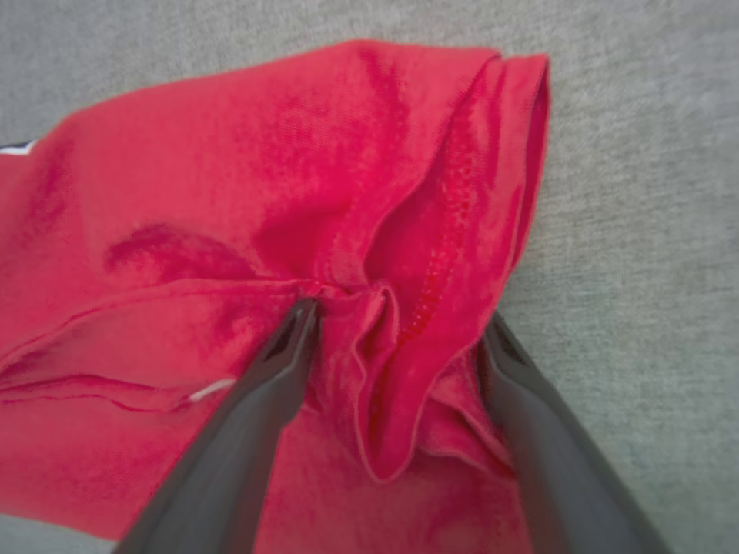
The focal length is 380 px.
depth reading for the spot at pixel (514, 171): 82 millimetres
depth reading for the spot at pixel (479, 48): 82 millimetres
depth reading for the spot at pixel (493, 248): 86 millimetres
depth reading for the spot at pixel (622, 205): 80 millimetres
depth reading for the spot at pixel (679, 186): 76 millimetres
